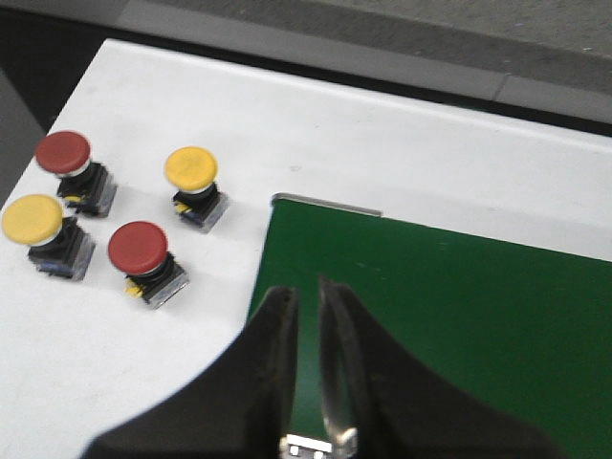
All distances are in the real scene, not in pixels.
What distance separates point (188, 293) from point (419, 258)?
0.180m

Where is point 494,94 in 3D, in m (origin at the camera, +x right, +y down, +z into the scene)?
(0.190, -0.115, 0.477)

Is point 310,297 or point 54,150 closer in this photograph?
point 310,297

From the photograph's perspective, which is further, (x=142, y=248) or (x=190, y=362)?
(x=190, y=362)

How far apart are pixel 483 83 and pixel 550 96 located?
0.063 m

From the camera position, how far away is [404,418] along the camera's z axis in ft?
0.207

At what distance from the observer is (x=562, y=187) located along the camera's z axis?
0.445 metres

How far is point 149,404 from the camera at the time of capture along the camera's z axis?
1.088 ft

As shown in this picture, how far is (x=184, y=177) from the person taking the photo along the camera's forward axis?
1.105 feet

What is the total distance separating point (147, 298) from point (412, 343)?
187 mm

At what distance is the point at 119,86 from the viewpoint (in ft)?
1.549

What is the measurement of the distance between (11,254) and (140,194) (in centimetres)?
10.8

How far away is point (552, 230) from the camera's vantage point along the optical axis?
0.420m

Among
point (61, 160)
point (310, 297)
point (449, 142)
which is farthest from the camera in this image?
point (449, 142)

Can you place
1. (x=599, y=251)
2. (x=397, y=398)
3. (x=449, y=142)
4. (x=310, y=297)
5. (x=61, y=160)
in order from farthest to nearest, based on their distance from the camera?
(x=449, y=142)
(x=599, y=251)
(x=61, y=160)
(x=310, y=297)
(x=397, y=398)

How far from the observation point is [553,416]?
281 millimetres

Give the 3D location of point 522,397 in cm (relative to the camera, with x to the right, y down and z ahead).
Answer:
(13.0, 11.4, 28.6)

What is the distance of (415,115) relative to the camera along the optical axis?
0.479 m

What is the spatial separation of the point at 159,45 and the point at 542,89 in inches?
15.42

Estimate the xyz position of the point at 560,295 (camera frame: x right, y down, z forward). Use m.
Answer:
(0.171, 0.058, 0.319)

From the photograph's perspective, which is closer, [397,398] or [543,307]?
[397,398]

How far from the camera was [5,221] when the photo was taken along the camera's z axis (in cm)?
31.1

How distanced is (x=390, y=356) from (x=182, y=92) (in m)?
0.439
